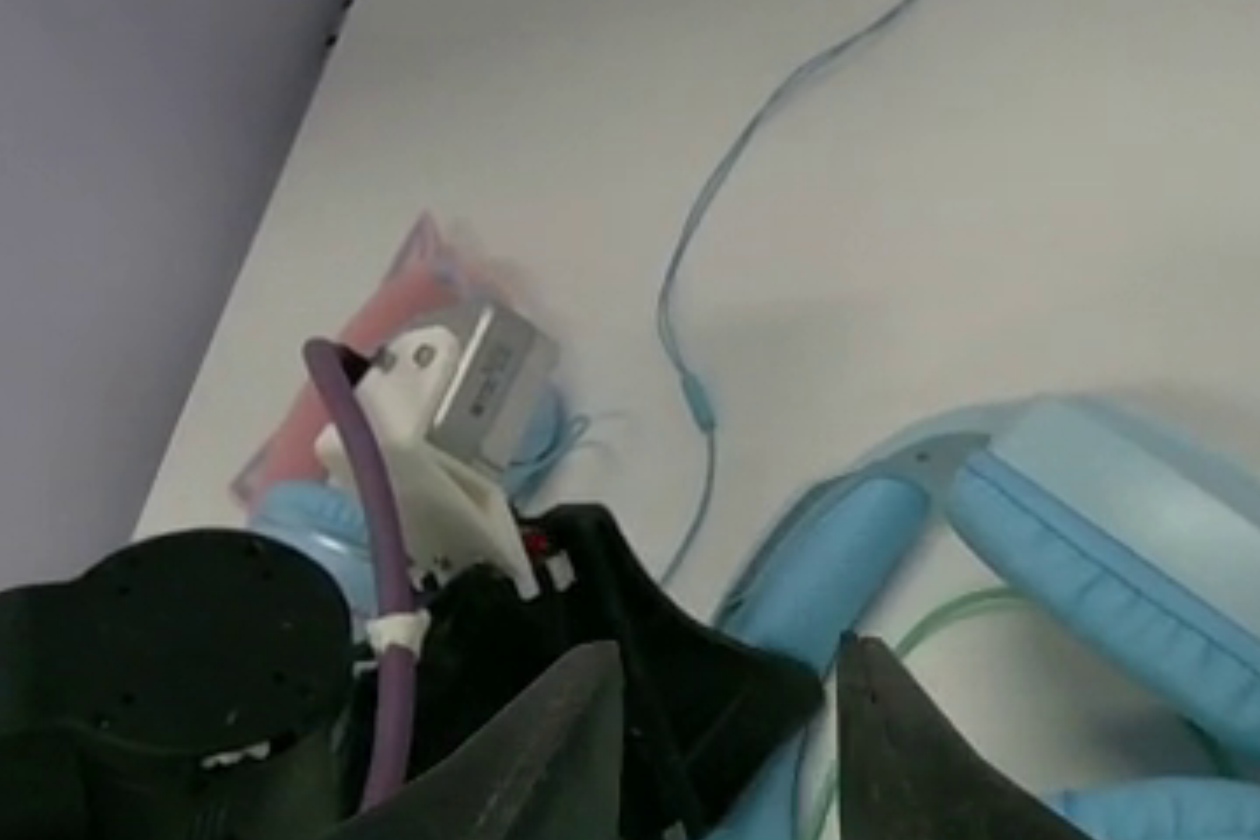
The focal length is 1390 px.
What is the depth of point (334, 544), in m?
0.534
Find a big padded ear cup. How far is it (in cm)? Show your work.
Position in the image: (1146, 540)
Edge pixels: (1110, 656), (1245, 476)
Apparent size = √((1245 - 1110)² + (656 - 476)²) = 225 px
Real size ≈ 5.0 cm
Distance from the camera = focal length × real size / apparent size = 1390 × 5.0 / 225 = 30.9 cm
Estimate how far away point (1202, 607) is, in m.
0.294
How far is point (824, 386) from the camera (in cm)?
50.2
